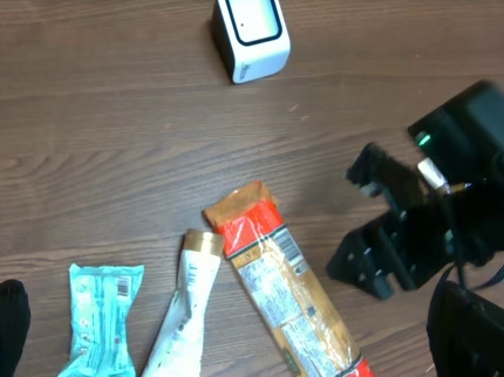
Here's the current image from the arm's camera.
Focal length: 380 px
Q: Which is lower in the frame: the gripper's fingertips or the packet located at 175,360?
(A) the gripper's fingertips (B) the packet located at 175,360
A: B
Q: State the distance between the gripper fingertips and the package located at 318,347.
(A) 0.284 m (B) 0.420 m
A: B
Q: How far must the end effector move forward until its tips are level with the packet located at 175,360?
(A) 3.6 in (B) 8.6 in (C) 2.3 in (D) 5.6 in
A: B
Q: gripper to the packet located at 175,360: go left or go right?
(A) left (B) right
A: A
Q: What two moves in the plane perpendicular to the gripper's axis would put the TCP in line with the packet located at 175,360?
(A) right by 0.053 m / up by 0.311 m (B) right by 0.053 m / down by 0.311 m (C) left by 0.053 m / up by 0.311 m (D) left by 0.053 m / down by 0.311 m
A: D
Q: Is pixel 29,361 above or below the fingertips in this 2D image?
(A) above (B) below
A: B
